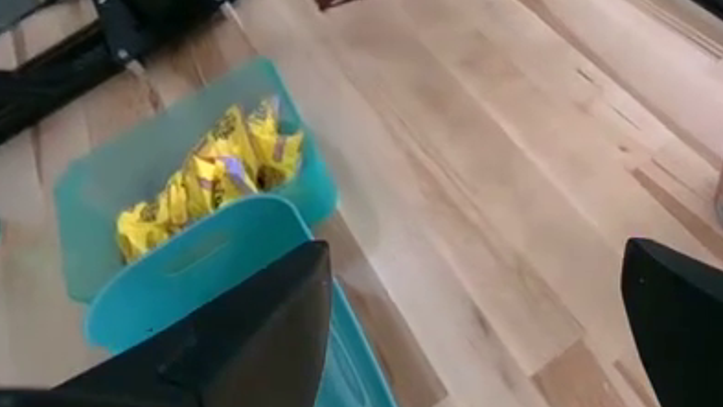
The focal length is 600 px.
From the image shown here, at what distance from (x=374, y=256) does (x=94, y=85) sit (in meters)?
0.373

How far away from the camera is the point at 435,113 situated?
464 mm

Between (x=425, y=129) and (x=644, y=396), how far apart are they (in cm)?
23.9

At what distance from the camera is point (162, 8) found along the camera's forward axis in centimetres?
59.1

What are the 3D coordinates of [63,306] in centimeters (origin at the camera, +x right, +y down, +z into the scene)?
(-22.8, 7.8, 49.5)

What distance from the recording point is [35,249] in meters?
0.536

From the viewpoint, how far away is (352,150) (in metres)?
0.474

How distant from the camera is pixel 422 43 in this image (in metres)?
0.504

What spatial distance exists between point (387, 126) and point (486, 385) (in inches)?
8.41

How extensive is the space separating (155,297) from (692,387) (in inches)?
14.46

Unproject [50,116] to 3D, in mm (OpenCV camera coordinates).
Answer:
(-305, -87, 621)

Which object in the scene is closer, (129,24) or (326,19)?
(326,19)

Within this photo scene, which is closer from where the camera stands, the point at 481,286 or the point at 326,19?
the point at 481,286

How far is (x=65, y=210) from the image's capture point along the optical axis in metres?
0.458

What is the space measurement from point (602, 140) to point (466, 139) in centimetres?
9.9

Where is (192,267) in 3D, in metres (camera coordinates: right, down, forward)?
(-0.107, 0.041, 0.403)

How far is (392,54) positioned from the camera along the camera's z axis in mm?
510

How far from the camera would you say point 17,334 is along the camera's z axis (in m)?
0.496

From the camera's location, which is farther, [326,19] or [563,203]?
[326,19]

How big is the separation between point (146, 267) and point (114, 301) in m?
0.026

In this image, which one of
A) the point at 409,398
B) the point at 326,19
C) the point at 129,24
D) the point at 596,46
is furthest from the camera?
the point at 129,24

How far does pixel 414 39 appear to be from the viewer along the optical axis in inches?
20.06

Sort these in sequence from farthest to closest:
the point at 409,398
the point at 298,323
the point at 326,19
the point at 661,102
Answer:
the point at 326,19 → the point at 661,102 → the point at 409,398 → the point at 298,323
